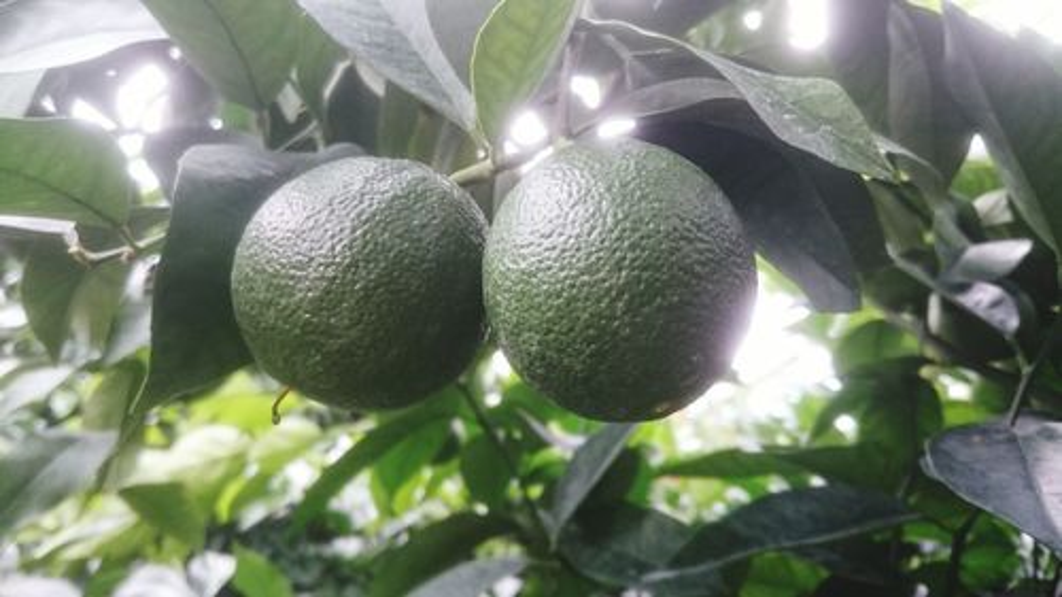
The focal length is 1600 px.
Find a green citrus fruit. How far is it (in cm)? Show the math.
Position in the image: (619, 279)
Edges: (578, 143), (659, 415)
Apparent span = √((659 - 578)² + (415 - 143)²) = 284 px
Actual span ≈ 7.1 cm
Depth = focal length × actual span / apparent span = 1600 × 7.1 / 284 = 40.0 cm
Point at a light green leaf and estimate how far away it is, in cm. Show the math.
Position in the image: (71, 300)
Edges: (45, 239), (94, 355)
Apparent span = √((94 - 45)² + (355 - 239)²) = 126 px
Actual span ≈ 4.0 cm
Depth = focal length × actual span / apparent span = 1600 × 4.0 / 126 = 50.8 cm
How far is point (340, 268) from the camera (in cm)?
41.8
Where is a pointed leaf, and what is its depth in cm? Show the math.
Position in the image: (780, 530)
Edges: (644, 578), (901, 502)
Apparent span = √((901 - 644)² + (578 - 502)²) = 268 px
Actual span ≈ 8.4 cm
Depth = focal length × actual span / apparent span = 1600 × 8.4 / 268 = 50.1 cm
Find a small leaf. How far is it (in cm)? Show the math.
Position in the image: (791, 107)
Edges: (591, 22), (891, 168)
Apparent span = √((891 - 591)² + (168 - 22)²) = 334 px
Actual span ≈ 8.0 cm
Depth = focal length × actual span / apparent span = 1600 × 8.0 / 334 = 38.3 cm
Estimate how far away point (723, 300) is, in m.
0.40
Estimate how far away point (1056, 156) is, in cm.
45.8
